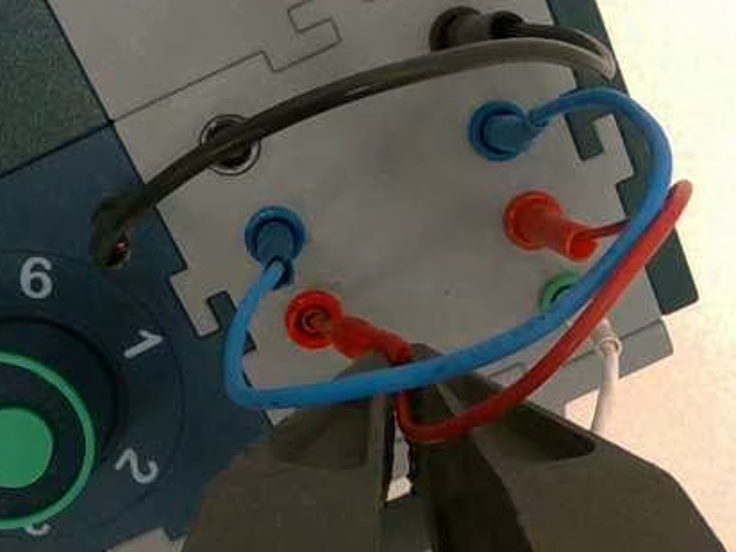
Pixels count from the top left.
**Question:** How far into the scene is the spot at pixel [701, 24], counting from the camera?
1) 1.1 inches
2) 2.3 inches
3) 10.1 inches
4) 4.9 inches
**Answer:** 3)

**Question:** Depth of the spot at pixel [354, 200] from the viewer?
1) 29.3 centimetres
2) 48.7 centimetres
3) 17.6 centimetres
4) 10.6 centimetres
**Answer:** 3)

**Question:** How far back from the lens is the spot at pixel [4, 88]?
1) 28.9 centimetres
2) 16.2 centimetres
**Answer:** 2)

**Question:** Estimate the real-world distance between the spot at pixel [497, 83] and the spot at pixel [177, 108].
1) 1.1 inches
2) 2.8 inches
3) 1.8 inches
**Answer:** 2)

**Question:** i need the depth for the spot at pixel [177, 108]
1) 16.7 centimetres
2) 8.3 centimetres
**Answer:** 1)

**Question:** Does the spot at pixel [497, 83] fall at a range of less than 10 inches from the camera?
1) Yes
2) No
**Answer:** 1)

